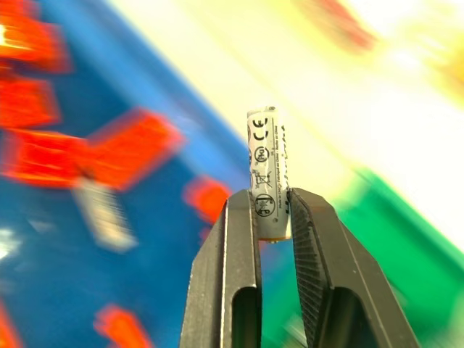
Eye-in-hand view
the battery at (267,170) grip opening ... 13 mm
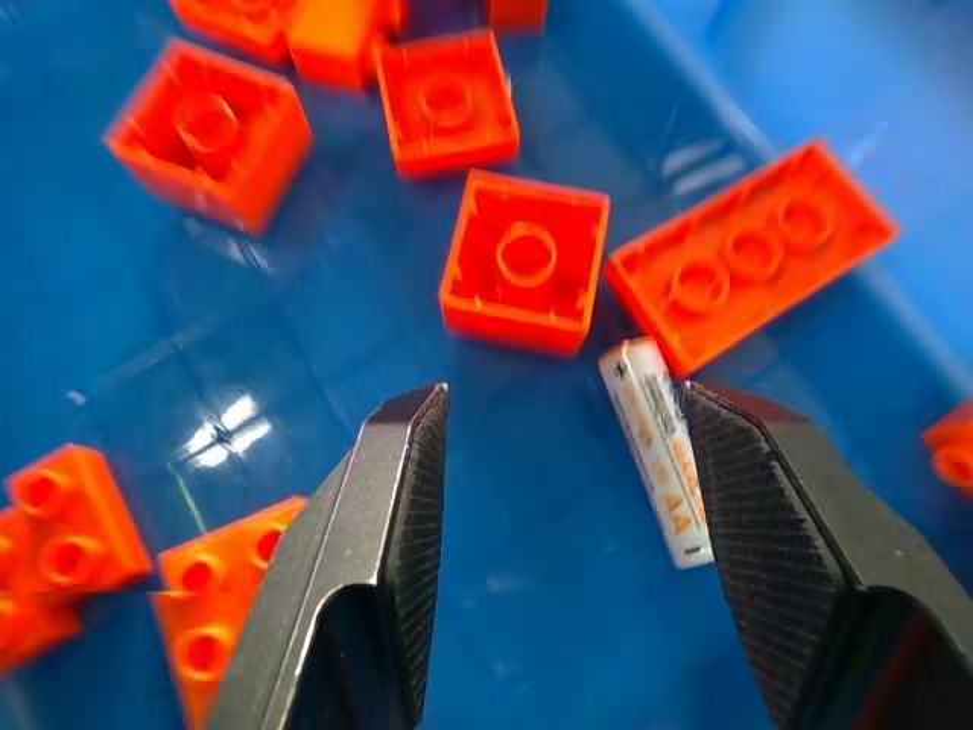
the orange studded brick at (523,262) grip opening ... 34 mm
